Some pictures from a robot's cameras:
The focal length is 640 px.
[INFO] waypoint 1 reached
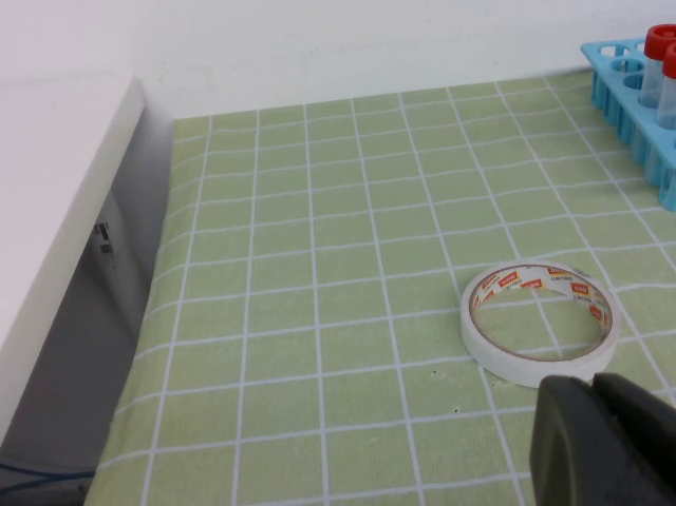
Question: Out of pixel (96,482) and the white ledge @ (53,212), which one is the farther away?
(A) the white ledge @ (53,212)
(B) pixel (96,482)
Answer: (A) the white ledge @ (53,212)

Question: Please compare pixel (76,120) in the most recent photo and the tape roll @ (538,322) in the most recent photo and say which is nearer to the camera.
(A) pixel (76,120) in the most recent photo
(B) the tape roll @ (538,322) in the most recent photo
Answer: (B) the tape roll @ (538,322) in the most recent photo

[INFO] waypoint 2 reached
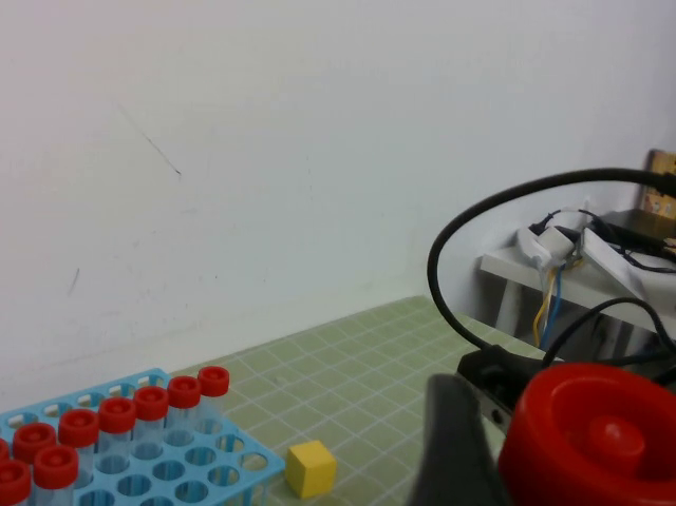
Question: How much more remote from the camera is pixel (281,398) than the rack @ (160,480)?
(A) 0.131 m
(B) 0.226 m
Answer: (B) 0.226 m

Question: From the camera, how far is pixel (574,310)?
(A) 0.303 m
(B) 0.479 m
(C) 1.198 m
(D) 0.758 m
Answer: (C) 1.198 m

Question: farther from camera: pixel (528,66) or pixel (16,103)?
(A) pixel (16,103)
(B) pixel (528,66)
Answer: (B) pixel (528,66)

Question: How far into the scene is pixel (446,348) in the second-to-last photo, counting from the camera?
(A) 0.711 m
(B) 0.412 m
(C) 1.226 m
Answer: (B) 0.412 m

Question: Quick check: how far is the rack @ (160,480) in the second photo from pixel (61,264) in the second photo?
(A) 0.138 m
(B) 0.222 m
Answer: (B) 0.222 m

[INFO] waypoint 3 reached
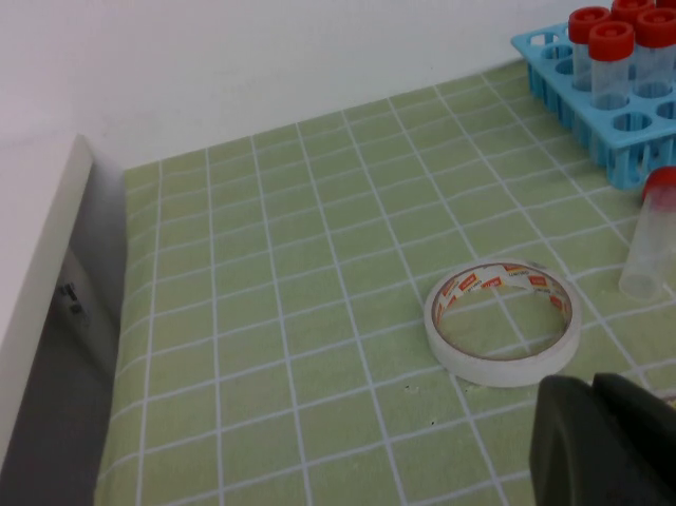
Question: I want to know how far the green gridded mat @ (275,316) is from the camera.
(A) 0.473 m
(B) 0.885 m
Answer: (A) 0.473 m

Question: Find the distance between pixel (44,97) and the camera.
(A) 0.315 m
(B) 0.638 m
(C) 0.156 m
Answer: (B) 0.638 m

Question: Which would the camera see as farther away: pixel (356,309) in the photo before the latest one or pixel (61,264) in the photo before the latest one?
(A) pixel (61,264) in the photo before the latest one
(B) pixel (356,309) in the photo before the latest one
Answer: (B) pixel (356,309) in the photo before the latest one

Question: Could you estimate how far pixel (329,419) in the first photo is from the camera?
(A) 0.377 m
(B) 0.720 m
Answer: (A) 0.377 m

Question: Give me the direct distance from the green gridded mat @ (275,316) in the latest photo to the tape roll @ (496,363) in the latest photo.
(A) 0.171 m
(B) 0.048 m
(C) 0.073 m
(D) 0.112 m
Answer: (A) 0.171 m

